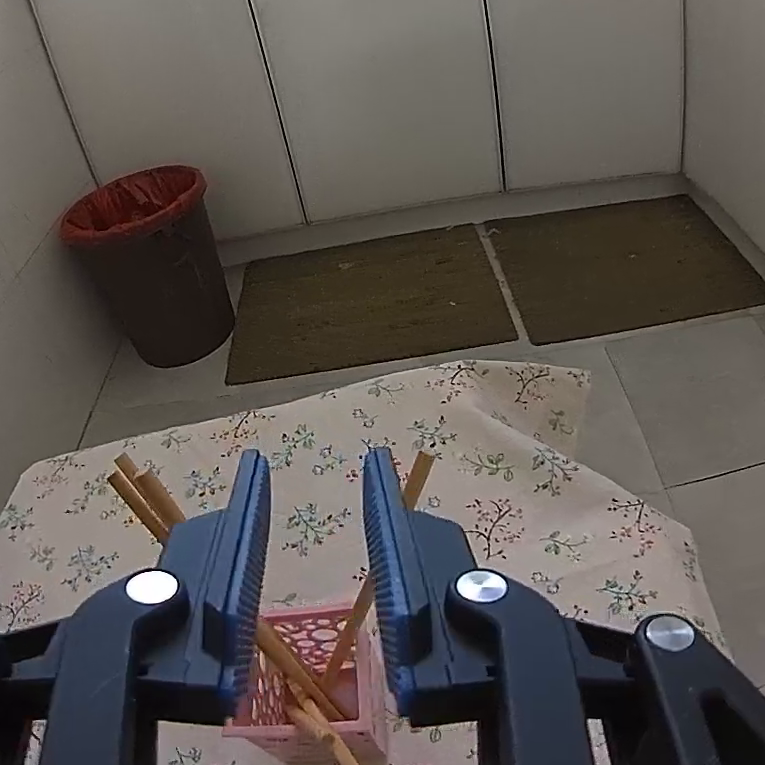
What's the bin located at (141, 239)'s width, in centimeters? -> 22.1 centimeters
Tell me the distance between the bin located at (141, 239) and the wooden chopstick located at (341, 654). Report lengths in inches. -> 30.0 inches
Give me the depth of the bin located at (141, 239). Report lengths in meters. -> 0.932 meters
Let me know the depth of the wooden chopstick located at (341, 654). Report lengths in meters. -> 0.294 meters
